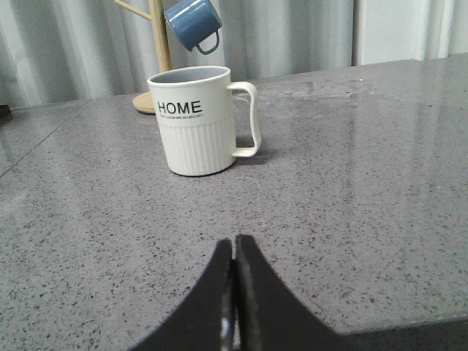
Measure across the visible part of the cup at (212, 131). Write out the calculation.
Physical size ≈ 11.8 cm
Edges: (197, 67), (222, 170)
Size in pixels = √((222 - 197)² + (170 - 67)²) = 106 px
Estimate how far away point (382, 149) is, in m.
0.38
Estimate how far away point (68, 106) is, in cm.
71.0
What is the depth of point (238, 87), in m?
0.34
